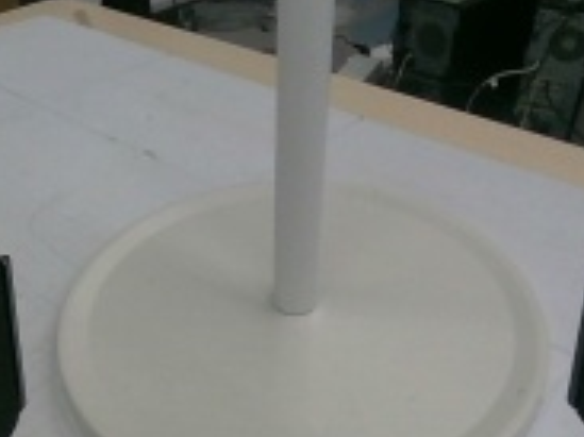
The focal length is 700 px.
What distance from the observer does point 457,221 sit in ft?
1.163

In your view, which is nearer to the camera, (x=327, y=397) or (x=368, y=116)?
(x=327, y=397)

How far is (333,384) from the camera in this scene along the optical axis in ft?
0.865

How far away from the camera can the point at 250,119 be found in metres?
0.486

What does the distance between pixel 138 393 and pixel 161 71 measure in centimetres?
36.1

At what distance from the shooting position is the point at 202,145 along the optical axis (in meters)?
0.454

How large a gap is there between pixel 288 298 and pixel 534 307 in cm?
10.3

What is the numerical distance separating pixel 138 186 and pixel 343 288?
0.522 ft

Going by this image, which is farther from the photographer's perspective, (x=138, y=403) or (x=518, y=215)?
(x=518, y=215)

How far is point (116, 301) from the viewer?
303 mm

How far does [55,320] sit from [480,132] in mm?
308

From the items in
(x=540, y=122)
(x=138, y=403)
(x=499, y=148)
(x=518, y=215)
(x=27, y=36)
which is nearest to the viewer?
(x=138, y=403)

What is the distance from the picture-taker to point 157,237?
0.344 meters

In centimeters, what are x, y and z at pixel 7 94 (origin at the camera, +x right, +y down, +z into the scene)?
(-22.2, -9.7, 52.9)

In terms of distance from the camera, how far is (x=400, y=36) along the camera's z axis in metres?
1.790

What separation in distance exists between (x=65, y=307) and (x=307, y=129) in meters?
0.135

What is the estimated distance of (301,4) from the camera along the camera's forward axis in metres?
0.229

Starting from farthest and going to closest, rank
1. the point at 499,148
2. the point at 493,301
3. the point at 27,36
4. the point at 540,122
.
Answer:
the point at 540,122, the point at 27,36, the point at 499,148, the point at 493,301

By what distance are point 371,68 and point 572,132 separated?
23.05 inches

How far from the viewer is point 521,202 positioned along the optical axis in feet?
1.293

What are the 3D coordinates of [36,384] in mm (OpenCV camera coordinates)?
(-106, 69, 277)

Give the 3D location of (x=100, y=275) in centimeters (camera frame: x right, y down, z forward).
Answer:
(-9.0, 2.7, 31.8)

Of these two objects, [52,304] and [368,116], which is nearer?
[52,304]
